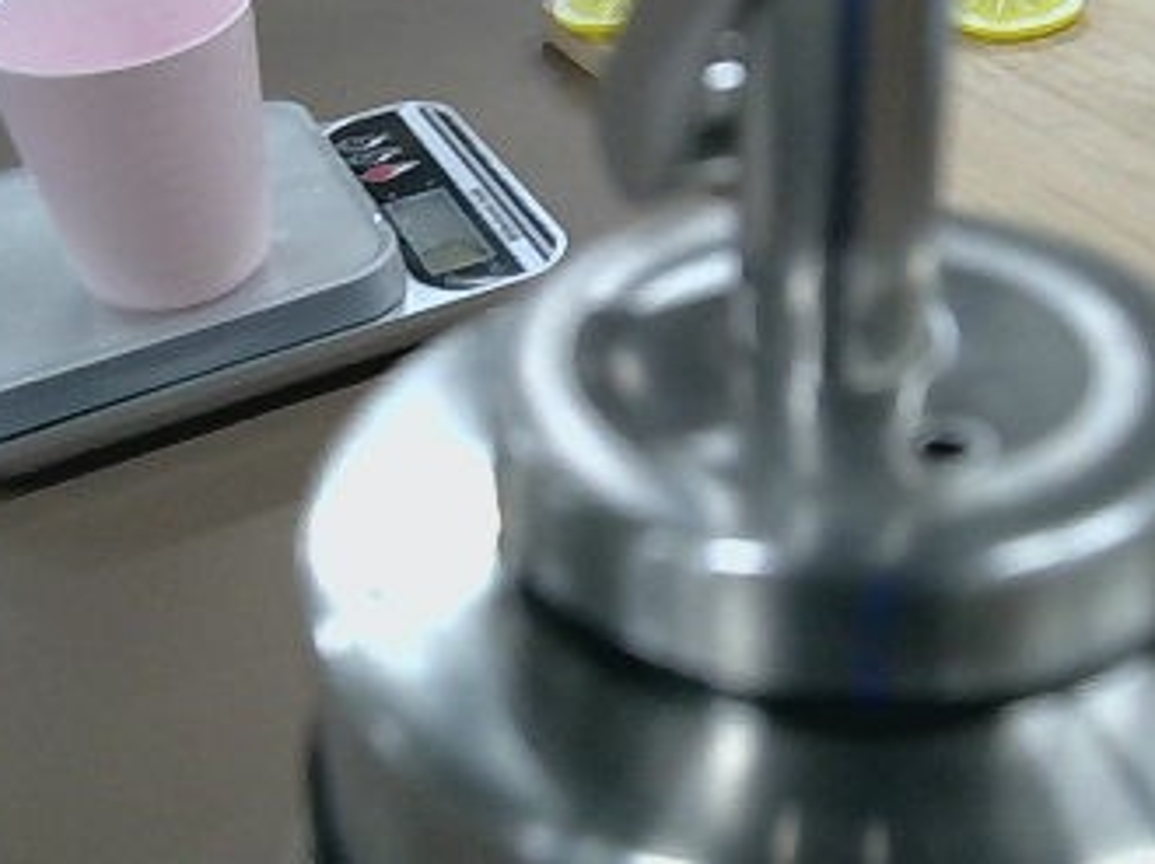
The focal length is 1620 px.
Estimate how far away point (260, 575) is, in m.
0.431
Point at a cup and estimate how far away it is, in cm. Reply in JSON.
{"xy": [187, 229], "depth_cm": 45.3}
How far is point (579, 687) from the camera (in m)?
0.199
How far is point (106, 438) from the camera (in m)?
0.475
